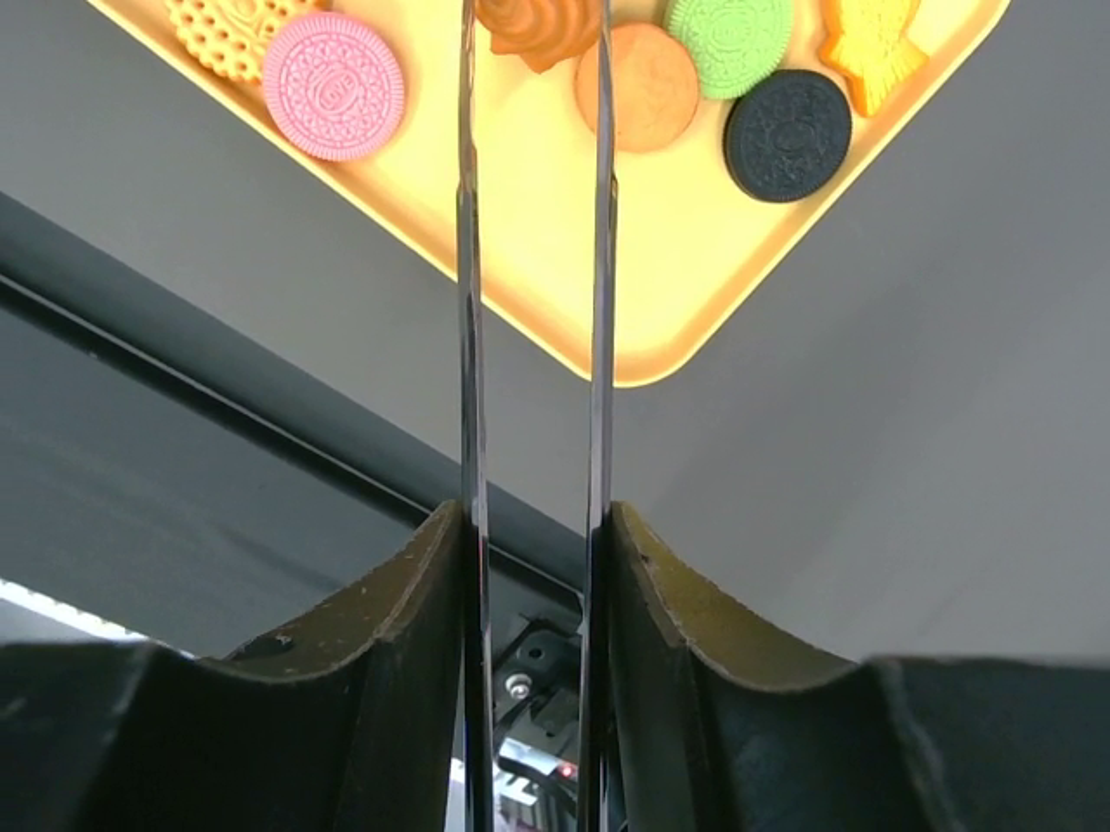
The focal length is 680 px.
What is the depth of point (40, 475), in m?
0.278
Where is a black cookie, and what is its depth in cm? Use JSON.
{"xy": [788, 130], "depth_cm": 24.3}
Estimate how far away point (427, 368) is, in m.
0.283
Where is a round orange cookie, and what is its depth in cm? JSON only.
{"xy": [656, 94], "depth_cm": 23.3}
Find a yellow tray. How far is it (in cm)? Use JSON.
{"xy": [699, 243], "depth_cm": 27.0}
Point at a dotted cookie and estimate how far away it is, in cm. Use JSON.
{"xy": [226, 33], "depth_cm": 21.5}
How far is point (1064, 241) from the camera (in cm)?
29.1
